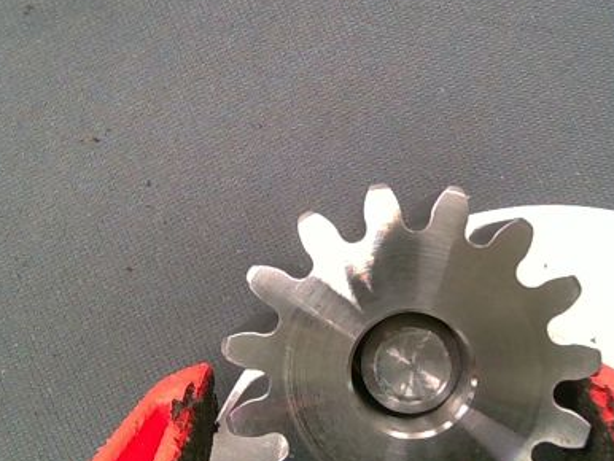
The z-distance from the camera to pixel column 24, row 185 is 0.121m.
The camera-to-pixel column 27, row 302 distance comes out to 0.121m.
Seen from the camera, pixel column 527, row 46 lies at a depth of 0.118m.
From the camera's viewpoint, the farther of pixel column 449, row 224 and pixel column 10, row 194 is pixel column 10, row 194.
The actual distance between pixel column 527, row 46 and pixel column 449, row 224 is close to 0.058m.
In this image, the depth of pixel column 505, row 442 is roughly 0.080m.
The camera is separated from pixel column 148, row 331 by 0.120m.
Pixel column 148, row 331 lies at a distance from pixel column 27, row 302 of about 0.024m.
